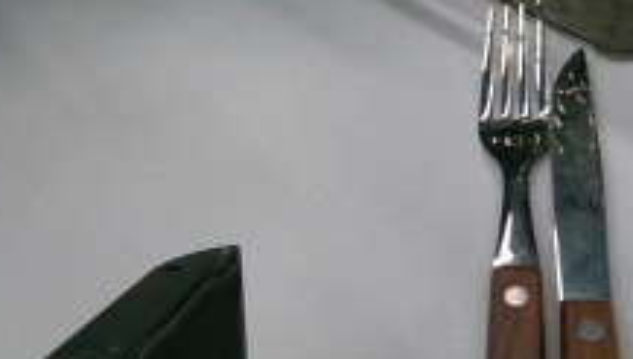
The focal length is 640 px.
<question>Is point (x=342, y=106) nearer the camera than point (x=614, y=299), or is it the reverse? Reply in plain English.</question>
<answer>That would be point (x=614, y=299).</answer>
<question>dist the wood-handled fork seen at (x=511, y=319) to the wood-handled knife seen at (x=590, y=351)? Reply in plain English.</question>
<answer>Approximately 0.020 metres.</answer>
<question>What is the distance between the camera and the wood-handled knife seen at (x=590, y=351)? Reply in plain English.</question>
<answer>The camera is 0.134 metres from the wood-handled knife seen at (x=590, y=351).</answer>
<question>Which is nearest the camera out of point (x=290, y=18) and the wood-handled fork seen at (x=511, y=319)? Reply in plain English.</question>
<answer>The wood-handled fork seen at (x=511, y=319) is the nearer one.</answer>
<question>Depth of point (x=185, y=83) from the viewer? Reply in plain English.</question>
<answer>0.260 metres from the camera.</answer>
<question>How far are point (x=243, y=132) and point (x=342, y=106) from each other? Reply in plain English.</question>
<answer>0.036 metres or so.</answer>
